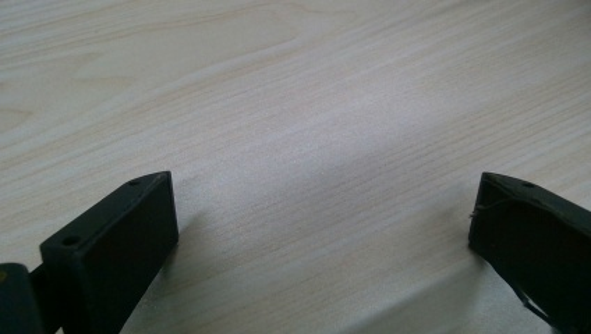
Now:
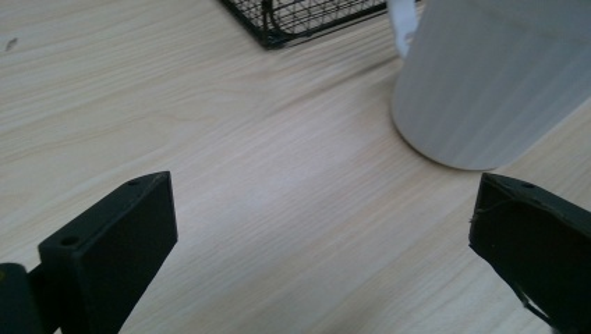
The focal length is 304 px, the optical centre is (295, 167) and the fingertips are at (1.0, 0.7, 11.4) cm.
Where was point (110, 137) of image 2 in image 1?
[225, 24]
